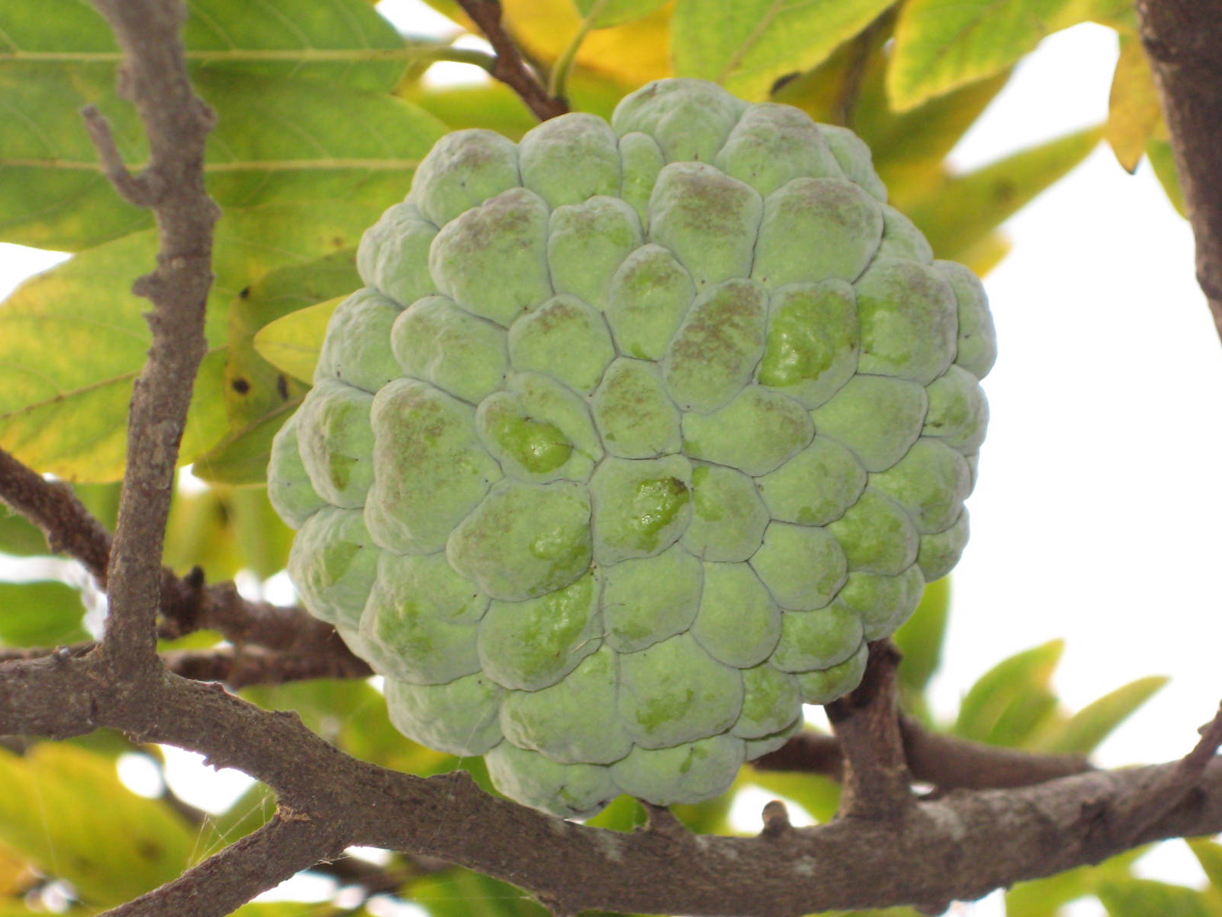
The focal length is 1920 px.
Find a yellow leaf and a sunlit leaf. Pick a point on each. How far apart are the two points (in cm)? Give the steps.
Yellow leaf: at (1132, 105), depth: about 29.3 cm
Sunlit leaf: at (62, 814), depth: about 32.2 cm
Offset in the image plane: about 20.5 cm
Depth offset = 32.2 - 29.3 = 2.9 cm
Total distance = sqrt(offset in the image plane^2 + depth offset^2) = sqrt(20.5^2 + 2.9^2) = 20.7 cm
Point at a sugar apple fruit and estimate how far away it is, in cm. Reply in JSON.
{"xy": [634, 445], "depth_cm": 20.8}
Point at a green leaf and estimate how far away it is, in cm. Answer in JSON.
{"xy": [109, 345], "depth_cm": 27.6}
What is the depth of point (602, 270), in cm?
21.2
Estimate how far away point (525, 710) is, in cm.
21.9
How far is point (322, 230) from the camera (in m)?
0.280
